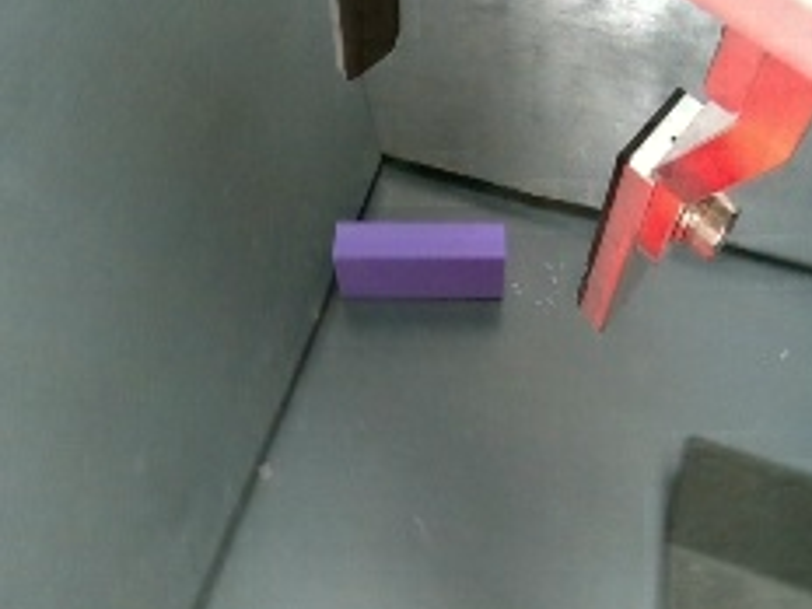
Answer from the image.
What's the distance from my viewpoint to the block at 376,260? Roughly is fine. approximately 32 cm
Give an estimate of the overall length of the block at 376,260. Roughly is fine. approximately 10 cm
